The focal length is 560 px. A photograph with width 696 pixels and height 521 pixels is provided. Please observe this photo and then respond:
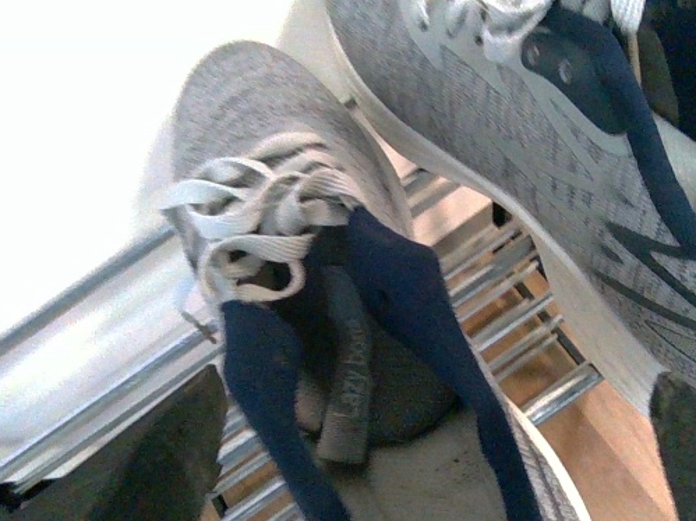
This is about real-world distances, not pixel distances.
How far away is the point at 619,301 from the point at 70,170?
0.233 meters

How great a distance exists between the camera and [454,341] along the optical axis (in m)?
0.126

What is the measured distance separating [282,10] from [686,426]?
23.5 cm

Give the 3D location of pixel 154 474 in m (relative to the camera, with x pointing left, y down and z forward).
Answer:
(0.026, 0.029, 0.077)

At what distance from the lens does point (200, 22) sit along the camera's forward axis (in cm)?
24.2

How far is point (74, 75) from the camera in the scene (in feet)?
0.755

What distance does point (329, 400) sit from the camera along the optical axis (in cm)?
18.6

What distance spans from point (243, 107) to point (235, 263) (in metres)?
0.078

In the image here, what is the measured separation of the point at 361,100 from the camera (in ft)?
0.801

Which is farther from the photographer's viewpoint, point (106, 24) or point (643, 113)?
point (106, 24)

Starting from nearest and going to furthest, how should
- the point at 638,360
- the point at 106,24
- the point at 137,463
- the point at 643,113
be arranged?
the point at 137,463 < the point at 643,113 < the point at 638,360 < the point at 106,24

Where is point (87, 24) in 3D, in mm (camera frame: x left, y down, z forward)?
(99, -90, 219)

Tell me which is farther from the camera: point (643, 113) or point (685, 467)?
point (643, 113)

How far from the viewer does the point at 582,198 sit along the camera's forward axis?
15.3 cm

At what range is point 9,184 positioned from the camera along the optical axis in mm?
250

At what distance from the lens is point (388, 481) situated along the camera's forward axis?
0.575 ft

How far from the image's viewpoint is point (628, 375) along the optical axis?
7.38 inches

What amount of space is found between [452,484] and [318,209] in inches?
3.72

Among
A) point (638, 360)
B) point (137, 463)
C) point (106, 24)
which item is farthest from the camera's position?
point (106, 24)

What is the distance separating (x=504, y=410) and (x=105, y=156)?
215 millimetres

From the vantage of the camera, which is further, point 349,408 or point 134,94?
point 134,94

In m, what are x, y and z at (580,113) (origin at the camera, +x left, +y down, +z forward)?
(-0.059, -0.037, 0.137)
